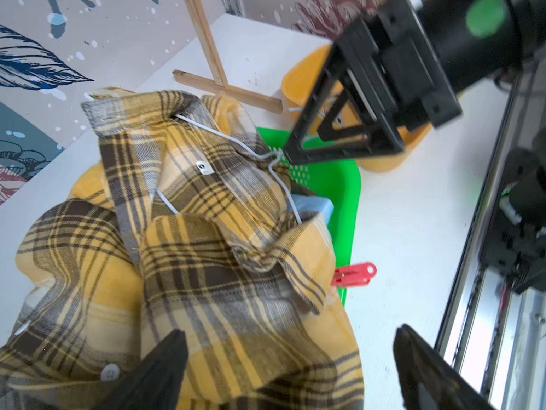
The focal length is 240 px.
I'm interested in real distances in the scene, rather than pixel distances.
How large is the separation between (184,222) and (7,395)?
0.13m

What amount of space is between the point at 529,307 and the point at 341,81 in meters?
0.34

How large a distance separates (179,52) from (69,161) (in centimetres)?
34.9

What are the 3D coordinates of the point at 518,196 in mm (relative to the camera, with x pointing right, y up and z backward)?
(315, 10, -287)

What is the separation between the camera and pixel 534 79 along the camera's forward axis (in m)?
0.41

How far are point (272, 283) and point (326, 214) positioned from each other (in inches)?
4.41

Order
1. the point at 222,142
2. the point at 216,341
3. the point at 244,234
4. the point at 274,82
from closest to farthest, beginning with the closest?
the point at 216,341
the point at 244,234
the point at 222,142
the point at 274,82

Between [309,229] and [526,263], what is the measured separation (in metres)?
0.30

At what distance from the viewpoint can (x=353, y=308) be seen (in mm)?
292

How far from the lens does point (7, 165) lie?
1.601ft

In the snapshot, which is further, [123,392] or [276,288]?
[276,288]

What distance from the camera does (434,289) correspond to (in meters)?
0.29

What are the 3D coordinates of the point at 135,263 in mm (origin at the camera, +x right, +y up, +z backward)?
(-107, -43, -194)

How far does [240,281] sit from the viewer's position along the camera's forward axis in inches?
6.43

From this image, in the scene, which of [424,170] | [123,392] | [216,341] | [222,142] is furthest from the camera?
[424,170]

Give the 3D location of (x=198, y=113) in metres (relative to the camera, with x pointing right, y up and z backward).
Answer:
(-0.085, 0.099, -0.280)

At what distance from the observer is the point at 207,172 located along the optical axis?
23.9cm

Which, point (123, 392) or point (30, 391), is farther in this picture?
point (30, 391)

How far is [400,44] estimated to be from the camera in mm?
107

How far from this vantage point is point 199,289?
16.2 centimetres

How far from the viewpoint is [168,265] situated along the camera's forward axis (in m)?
0.17

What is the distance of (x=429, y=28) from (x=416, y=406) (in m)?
0.16

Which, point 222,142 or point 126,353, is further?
point 222,142
